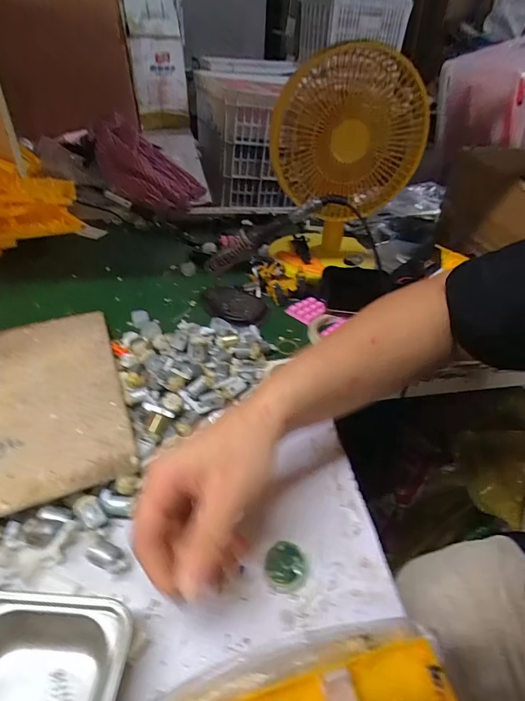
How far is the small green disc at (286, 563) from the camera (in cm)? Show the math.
Edges: (286, 540), (286, 591)
Actual span ≈ 4.0 cm
Apparent span = 591 − 540 = 51 px
Focal length ≈ 390 px
Depth = focal length × actual span / apparent span = 390 × 4.0 / 51 = 30.6 cm
